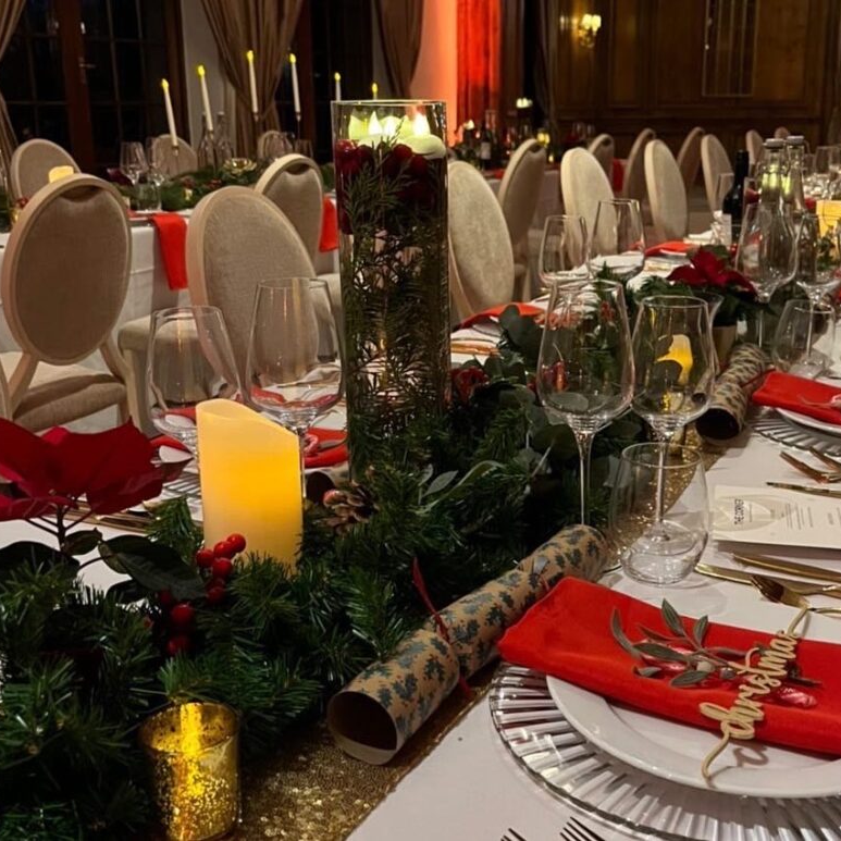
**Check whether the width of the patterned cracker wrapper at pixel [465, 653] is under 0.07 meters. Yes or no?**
yes

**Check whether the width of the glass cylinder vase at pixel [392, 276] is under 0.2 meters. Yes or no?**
yes

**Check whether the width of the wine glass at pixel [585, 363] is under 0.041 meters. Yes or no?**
no

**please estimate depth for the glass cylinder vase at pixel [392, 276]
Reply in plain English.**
Relative to the camera, the glass cylinder vase at pixel [392, 276] sits at a depth of 1.52 meters.

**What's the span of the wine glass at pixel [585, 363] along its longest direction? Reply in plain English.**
The length of the wine glass at pixel [585, 363] is about 0.21 meters.

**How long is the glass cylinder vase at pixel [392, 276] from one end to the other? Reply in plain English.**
Along its longest axis, the glass cylinder vase at pixel [392, 276] measures 0.33 meters.

